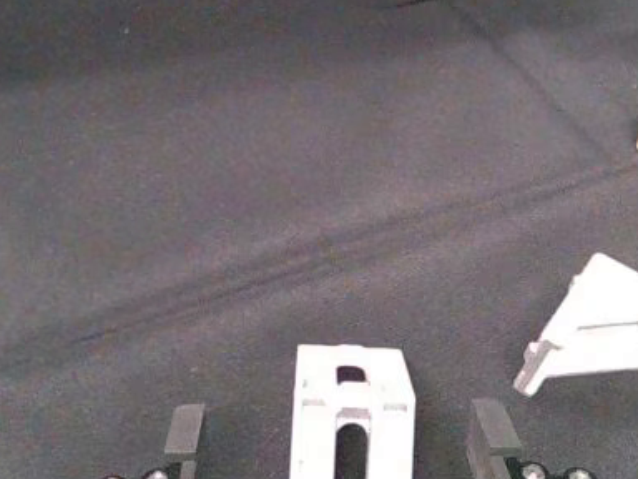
[request] Could you tell me how far apart the spot at (404, 54) and the spot at (590, 281) really are, in millimetres? Reply in plain English.
[reply] Around 158 mm, point to point.
[request] Which is the closer of the two, the spot at (549, 366) or the spot at (404, 54)? Reply in plain English.
[reply] The spot at (549, 366) is nearer the lens.
[request] Could you estimate how far the spot at (532, 346) is from the camera, in millimetres? Reply in plain English.
[reply] Roughly 202 mm.
